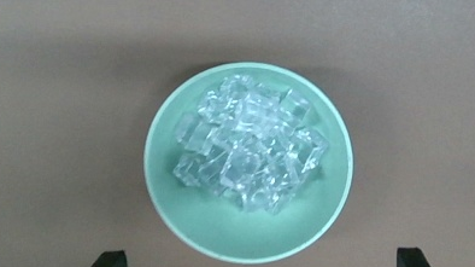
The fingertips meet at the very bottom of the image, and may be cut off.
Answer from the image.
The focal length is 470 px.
* **hand lateral shift for the bowl located at (209,222):** 4.6cm left
* **L/R of the ice located at (251,152) w.r.t. gripper:** left
* **remaining end effector advance to the ice located at (251,152):** 16.9cm
* **depth at the bowl located at (209,222):** 32.3cm
